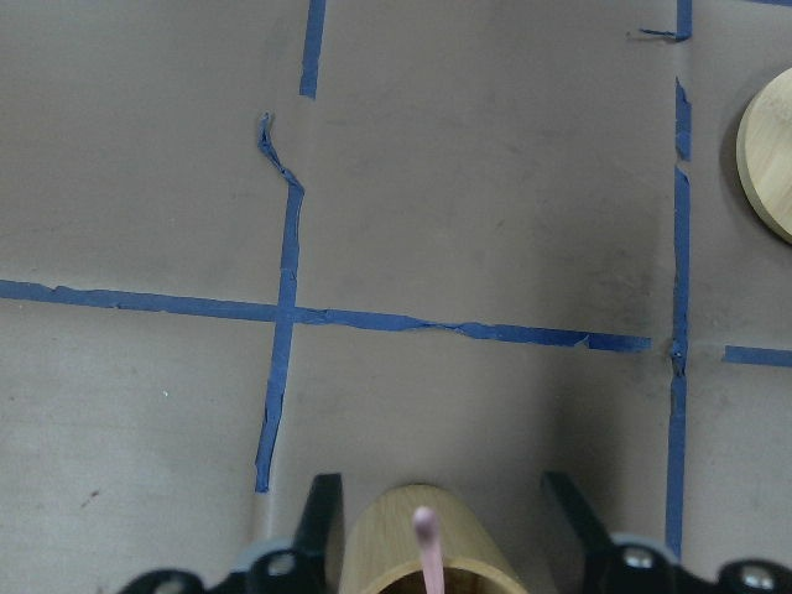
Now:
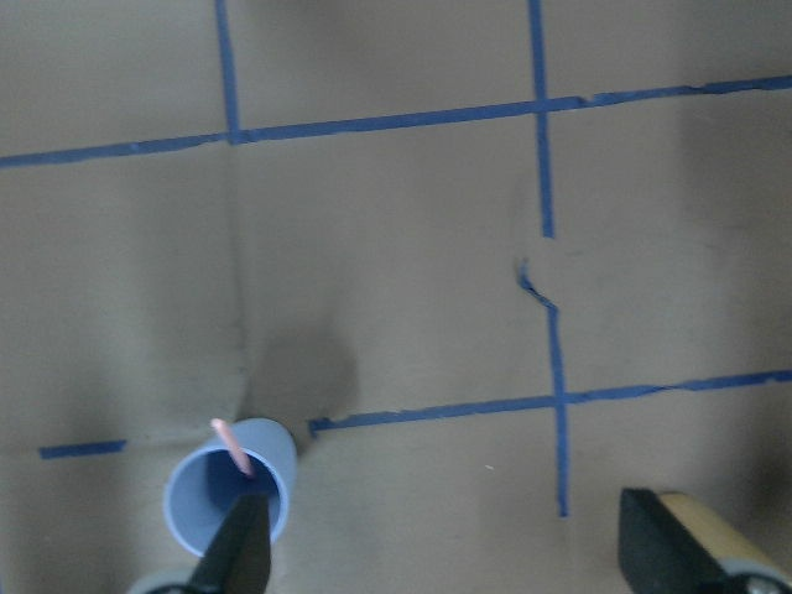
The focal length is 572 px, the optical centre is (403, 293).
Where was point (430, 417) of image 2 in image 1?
[97, 305]
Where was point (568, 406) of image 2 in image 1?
[295, 325]
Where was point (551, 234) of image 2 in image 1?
[310, 92]
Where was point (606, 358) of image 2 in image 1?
[360, 268]
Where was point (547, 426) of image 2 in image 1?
[260, 348]
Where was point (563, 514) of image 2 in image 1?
[262, 487]
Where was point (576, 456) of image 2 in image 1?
[294, 400]
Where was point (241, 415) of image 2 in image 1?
out of view
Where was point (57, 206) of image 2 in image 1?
out of view
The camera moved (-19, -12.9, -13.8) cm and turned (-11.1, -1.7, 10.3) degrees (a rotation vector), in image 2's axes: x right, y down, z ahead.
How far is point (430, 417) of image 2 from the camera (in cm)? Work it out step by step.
Match in image 1: (97, 305)
Lens distortion: small
Corrected for the turn = (97, 305) rotated by (11.1, 1.7, -10.3) degrees = (114, 247)
Disparity in x = 114 - 430 = -316 px
Pixels from centre = 114 - 403 = -289 px
Depth = (focal length × move right - pixels from centre × move ahead) / disparity = (572 × (-19) - (-289) × (-13.8)) / (-316) = (-10868 - 3988.2) / (-316) = -14856.2 / (-316) = 47.0 cm
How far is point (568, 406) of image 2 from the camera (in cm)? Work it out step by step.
Match in image 1: (295, 325)
Lens distortion: small
Corrected for the turn = (295, 325) rotated by (11.1, 1.7, -10.3) degrees = (309, 232)
Disparity in x = 309 - 568 = -259 px
Pixels from centre = 309 - 403 = -94 px
Depth = (focal length × move right - pixels from centre × move ahead) / disparity = (572 × (-19) - (-94) × (-13.8)) / (-259) = (-10868 - 1297.2) / (-259) = -12165.2 / (-259) = 47.0 cm
